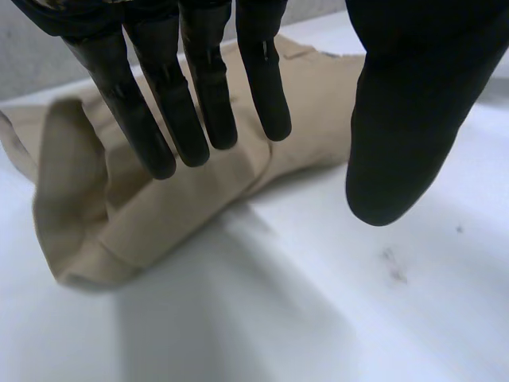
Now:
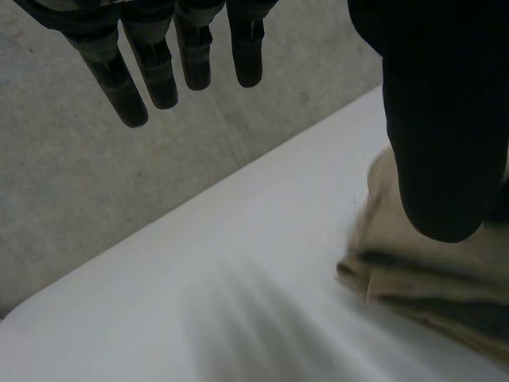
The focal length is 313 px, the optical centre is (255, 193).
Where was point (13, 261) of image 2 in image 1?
out of view
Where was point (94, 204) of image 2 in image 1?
out of view
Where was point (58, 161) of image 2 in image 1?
out of view
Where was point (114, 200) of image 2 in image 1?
out of view
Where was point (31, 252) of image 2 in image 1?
out of view
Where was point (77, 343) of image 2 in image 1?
out of view
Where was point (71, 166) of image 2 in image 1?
out of view
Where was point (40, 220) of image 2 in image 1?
out of view
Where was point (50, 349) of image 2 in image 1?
out of view
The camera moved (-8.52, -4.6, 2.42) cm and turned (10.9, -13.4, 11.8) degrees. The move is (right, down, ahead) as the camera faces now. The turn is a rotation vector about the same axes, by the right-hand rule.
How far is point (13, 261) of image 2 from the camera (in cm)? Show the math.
Match in image 1: out of view, so can't triangulate
Depth by eye ~ 58.8 cm
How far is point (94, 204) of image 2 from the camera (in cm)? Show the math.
Match in image 1: out of view, so can't triangulate
Depth by eye ~ 62.2 cm
